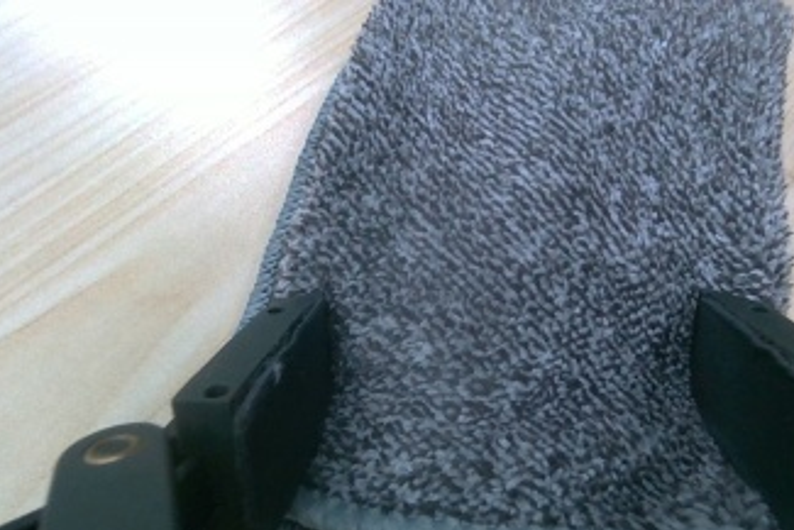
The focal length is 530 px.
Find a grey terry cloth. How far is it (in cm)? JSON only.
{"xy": [536, 189], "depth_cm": 10.5}
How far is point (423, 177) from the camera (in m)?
0.109
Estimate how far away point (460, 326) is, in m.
0.096
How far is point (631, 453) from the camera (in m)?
0.088
